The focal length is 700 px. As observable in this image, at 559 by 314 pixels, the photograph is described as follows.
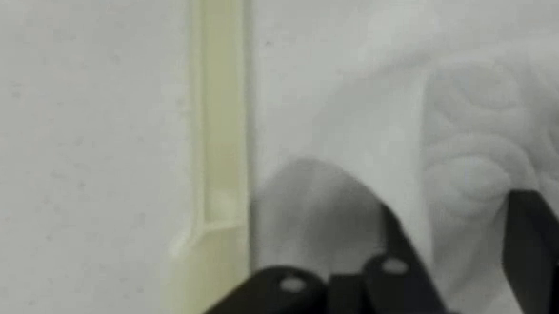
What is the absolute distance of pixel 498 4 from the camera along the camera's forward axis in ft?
0.533

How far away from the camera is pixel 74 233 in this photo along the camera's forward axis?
0.505 feet

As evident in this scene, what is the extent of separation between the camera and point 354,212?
0.173 meters

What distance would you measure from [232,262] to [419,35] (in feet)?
0.226

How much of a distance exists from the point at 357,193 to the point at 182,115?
0.158 feet

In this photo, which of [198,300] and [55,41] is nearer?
[55,41]

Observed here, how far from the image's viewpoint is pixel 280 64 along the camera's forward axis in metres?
0.154

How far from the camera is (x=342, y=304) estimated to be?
0.405ft

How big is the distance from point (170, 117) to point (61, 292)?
0.046m

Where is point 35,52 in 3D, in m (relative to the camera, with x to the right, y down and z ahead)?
(-0.047, -0.020, 0.139)

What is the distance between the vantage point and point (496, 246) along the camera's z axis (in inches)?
6.45

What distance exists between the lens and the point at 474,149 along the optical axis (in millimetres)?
151

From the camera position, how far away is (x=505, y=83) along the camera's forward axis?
0.148m

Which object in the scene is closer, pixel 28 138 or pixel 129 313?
pixel 28 138

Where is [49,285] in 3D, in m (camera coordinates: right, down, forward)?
(-0.050, 0.028, 0.156)

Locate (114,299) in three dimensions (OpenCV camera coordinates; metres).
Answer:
(-0.037, 0.032, 0.162)

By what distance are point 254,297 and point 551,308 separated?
2.52 inches

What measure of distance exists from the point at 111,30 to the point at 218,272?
6.1 centimetres

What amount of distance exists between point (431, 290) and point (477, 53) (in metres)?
0.059

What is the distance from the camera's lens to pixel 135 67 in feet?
0.476
